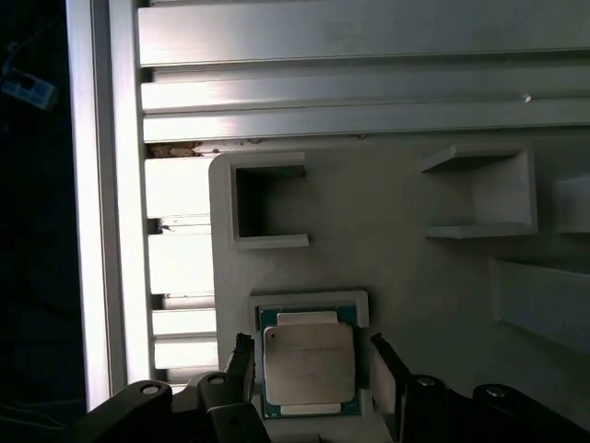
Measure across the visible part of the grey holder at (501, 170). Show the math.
Real span ≈ 3.7 cm
Edges: (475, 144), (481, 236)
Span in the image = √((481 - 475)² + (236 - 144)²) = 92 px
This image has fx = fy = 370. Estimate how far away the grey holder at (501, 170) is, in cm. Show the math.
Depth = focal length · real span / span in the image = 370 · 3.7 / 92 = 14.9 cm
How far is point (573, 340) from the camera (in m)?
0.135
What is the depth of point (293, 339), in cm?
17.1
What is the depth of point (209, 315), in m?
0.193
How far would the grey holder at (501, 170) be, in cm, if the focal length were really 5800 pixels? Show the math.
Depth = focal length · real span / span in the image = 5800 · 3.7 / 92 = 233.3 cm
